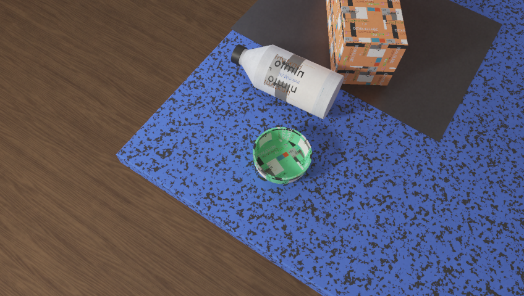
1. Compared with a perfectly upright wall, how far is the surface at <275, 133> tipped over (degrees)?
8
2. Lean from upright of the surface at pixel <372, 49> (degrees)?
0
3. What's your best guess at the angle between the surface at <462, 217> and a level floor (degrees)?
0
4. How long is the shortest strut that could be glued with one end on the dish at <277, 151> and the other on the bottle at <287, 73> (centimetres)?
3.9
